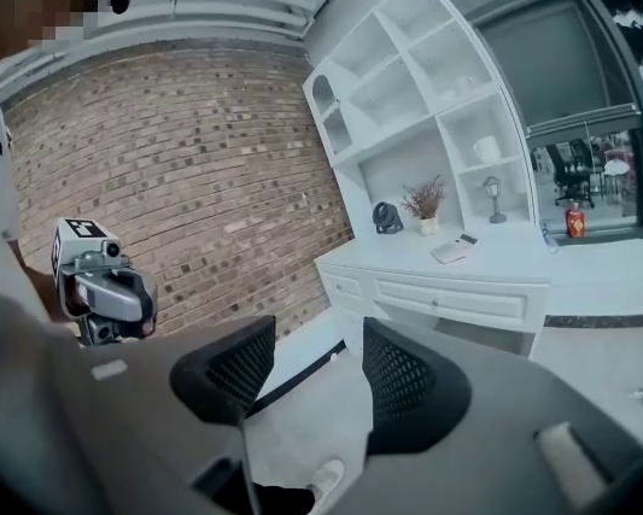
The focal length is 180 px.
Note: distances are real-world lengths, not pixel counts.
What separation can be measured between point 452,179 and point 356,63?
0.946 metres

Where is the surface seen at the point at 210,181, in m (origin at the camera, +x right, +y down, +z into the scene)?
(-0.594, -0.390, 0.830)

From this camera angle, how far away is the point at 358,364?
113.0 cm

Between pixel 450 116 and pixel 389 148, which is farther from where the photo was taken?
pixel 389 148

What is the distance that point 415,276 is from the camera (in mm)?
550

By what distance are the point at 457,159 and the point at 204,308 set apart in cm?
139.8

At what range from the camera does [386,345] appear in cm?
8.0

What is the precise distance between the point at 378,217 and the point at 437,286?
0.654m

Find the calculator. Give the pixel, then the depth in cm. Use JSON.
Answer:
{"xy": [457, 249], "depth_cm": 51.1}

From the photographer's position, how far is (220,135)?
821 mm

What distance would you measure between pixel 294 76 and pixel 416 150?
1127 mm

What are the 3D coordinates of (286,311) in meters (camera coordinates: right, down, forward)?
(-0.215, 0.339, 1.119)

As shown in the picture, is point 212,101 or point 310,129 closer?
point 212,101

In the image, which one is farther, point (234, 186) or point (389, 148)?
point (389, 148)

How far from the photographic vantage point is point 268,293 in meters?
1.050

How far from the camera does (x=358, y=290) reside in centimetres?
82.8

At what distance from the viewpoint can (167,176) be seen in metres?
0.702

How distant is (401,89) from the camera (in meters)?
0.722
